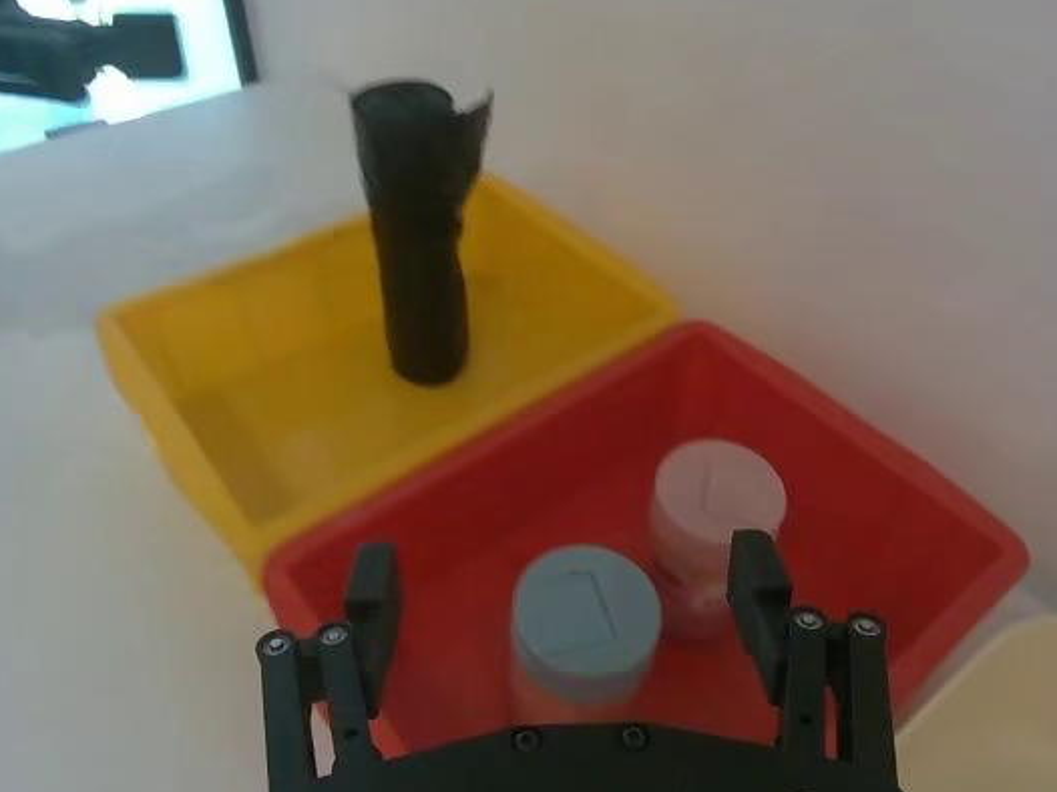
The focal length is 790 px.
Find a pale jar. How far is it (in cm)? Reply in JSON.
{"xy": [718, 513], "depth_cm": 29.7}
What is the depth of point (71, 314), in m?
0.46
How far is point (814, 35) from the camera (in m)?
0.38
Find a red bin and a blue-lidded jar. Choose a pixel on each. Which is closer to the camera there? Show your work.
Red bin: at (849, 473), depth ≈ 35.5 cm
Blue-lidded jar: at (585, 630), depth ≈ 25.7 cm
Compare the depths: 25.7 < 35.5
Closer to the camera: blue-lidded jar
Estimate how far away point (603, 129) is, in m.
0.51
